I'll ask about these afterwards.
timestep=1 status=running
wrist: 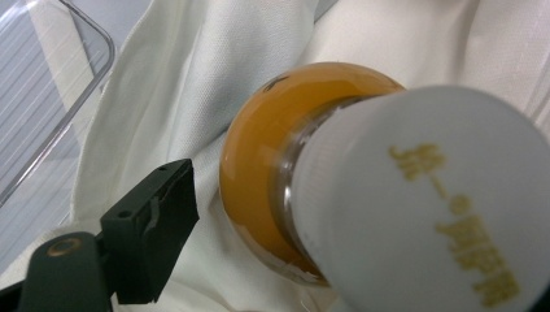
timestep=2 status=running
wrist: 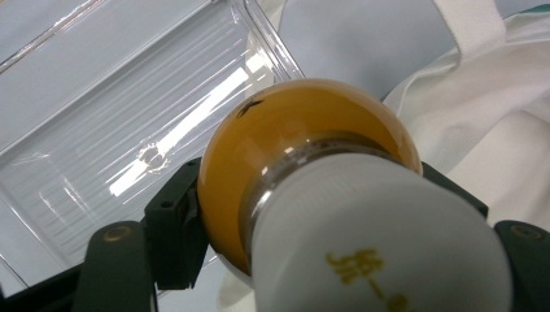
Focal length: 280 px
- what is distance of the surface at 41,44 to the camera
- 0.223 m
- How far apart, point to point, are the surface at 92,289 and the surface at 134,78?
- 0.204 m
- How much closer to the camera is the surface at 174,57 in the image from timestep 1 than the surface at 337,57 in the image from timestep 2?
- 0.083 m
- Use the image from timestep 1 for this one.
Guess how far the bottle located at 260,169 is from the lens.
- 0.084 m
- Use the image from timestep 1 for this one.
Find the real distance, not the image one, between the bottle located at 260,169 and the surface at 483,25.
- 0.176 m
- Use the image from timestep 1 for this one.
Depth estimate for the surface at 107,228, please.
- 0.067 m
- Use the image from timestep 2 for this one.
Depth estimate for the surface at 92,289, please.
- 0.061 m
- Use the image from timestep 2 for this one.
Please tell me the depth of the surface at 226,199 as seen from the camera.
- 0.089 m
